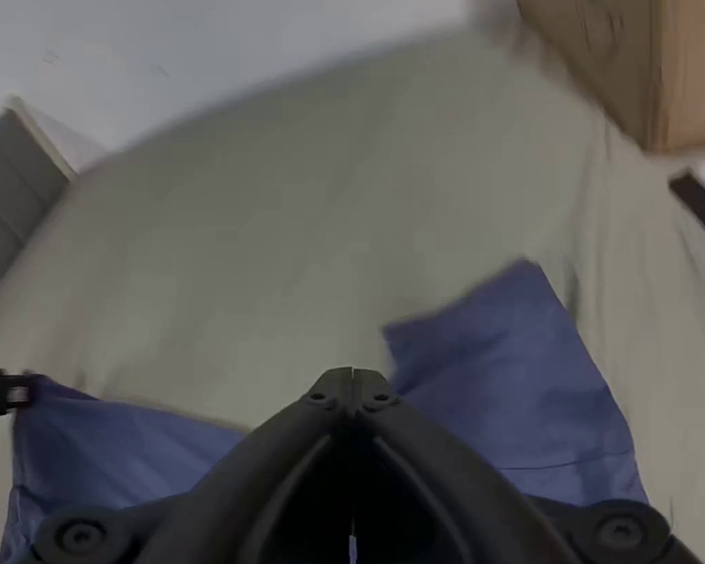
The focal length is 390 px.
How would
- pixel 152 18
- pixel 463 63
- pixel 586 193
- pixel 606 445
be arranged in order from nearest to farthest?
pixel 606 445 → pixel 586 193 → pixel 463 63 → pixel 152 18

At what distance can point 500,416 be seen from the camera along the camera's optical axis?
0.259m

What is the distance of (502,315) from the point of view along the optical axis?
0.301 m

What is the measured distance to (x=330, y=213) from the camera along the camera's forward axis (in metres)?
0.466

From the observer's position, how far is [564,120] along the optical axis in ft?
1.362

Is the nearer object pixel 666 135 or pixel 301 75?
pixel 666 135

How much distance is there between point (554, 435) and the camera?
23.9 cm

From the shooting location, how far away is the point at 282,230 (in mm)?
481

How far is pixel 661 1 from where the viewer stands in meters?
0.204

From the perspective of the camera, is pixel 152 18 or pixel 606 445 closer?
pixel 606 445

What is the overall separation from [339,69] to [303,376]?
26.83 inches

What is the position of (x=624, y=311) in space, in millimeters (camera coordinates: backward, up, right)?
(-268, -33, 216)

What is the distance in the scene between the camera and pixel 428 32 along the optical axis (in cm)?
73.9

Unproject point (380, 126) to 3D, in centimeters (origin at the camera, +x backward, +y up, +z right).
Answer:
(-54.8, 22.9, 4.2)

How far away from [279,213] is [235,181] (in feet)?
0.518

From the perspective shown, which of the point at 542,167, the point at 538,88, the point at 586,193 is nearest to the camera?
the point at 586,193

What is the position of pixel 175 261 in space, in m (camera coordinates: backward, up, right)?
(-0.528, 0.023, -0.254)

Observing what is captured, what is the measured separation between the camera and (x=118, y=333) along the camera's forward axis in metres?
0.481

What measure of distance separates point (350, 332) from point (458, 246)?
0.430 feet

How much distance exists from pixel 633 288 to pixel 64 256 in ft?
3.234

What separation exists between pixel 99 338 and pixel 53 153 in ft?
3.413

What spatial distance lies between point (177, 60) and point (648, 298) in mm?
1077

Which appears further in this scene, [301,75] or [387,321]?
[301,75]
